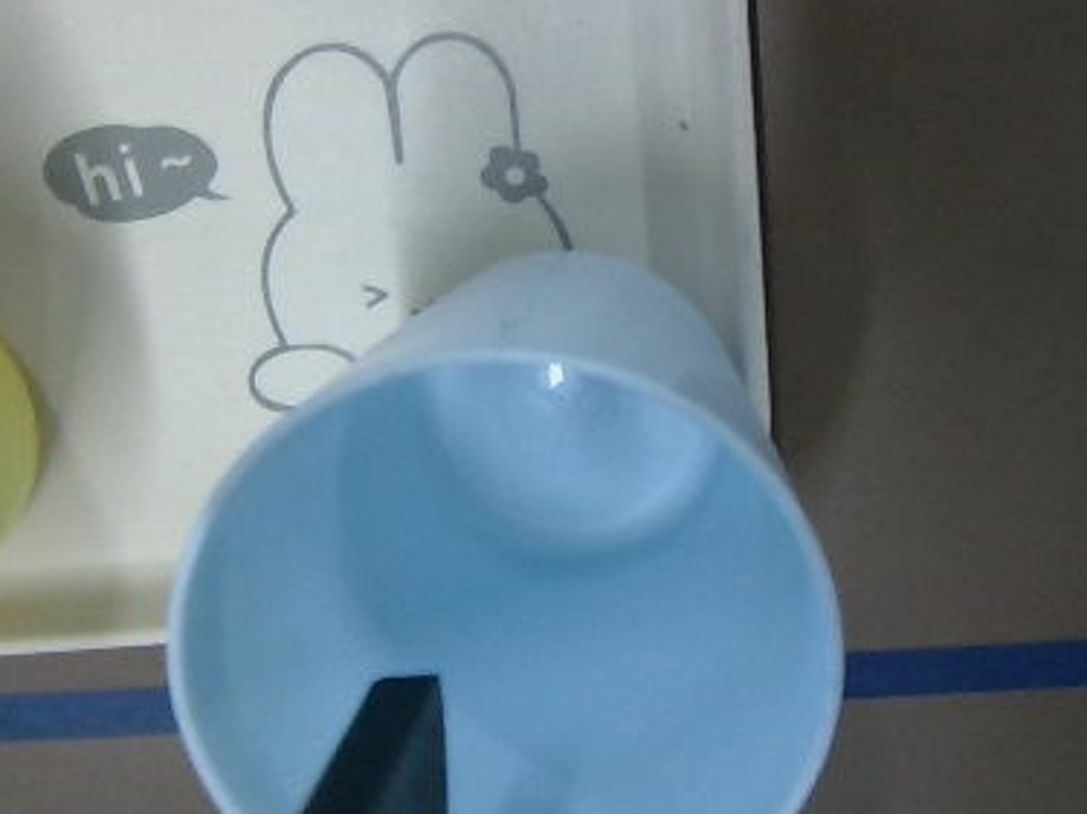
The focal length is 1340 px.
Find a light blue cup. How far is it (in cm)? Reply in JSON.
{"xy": [511, 601], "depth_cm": 22.0}
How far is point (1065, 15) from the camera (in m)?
0.222
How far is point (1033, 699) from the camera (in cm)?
25.4
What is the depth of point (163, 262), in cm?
22.6
